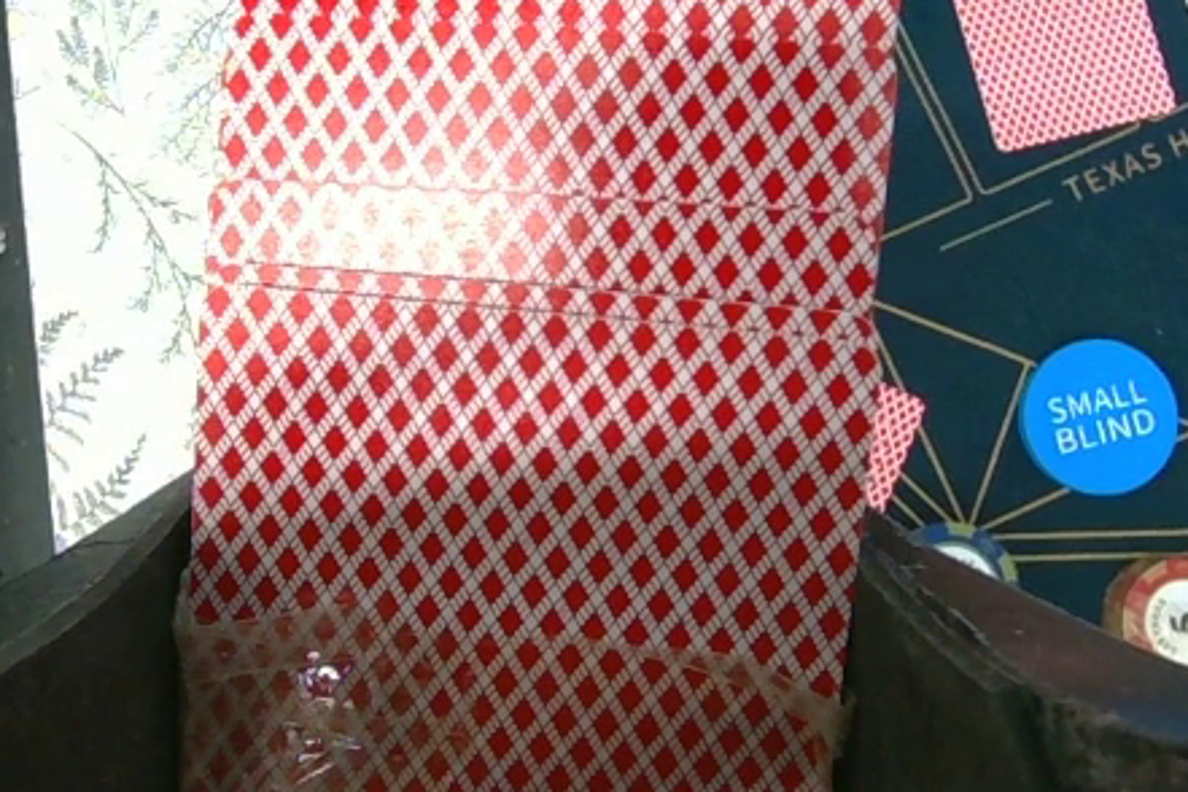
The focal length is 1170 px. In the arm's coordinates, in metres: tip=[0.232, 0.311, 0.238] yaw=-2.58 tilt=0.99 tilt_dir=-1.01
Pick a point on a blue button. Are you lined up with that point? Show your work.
Blue button: pixel (1097, 402)
Where the gripper would land, going straight down: (503, 484)
Gap right in the image: about 0.190 m
Gap up in the image: about 0.024 m
Image right, in the arm's axes = (cos(yaw), sin(yaw)) = (cos(-2.58), sin(-2.58)) = (-0.846, -0.533)
Image up, in the arm's axes = (-sin(yaw), cos(yaw)) = (0.533, -0.846)
Move = gap right * image right + gap up * image up = 0.190 * (-0.846, -0.533) + 0.024 * (0.533, -0.846) = (-0.148, -0.122) m
New position = tip + move = (0.232, 0.311) + (-0.148, -0.122) = (0.084, 0.189) m
Distance to move = sqrt((-0.148)^2 + (-0.122)^2) = 0.192 m
Lined up (within 0.02 m)? 0.192 >= 0.02, so no
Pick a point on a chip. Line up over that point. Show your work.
Chip: pixel (1175, 610)
Where the gripper would land, going straight down: (503, 484)
Gap right in the image: about 0.207 m
Gap up in the image: about -0.041 m
Image right, in the arm's axes = (cos(yaw), sin(yaw)) = (cos(-2.58), sin(-2.58)) = (-0.846, -0.533)
Image up, in the arm's axes = (-sin(yaw), cos(yaw)) = (0.533, -0.846)
Move = gap right * image right + gap up * image up = 0.207 * (-0.846, -0.533) + (-0.041) * (0.533, -0.846) = (-0.197, -0.076) m
New position = tip + move = (0.232, 0.311) + (-0.197, -0.076) = (0.035, 0.235) m
Distance to move = sqrt((-0.197)^2 + (-0.076)^2) = 0.211 m
Lined up to begin with (within 0.02 m)? 0.211 >= 0.02, so no
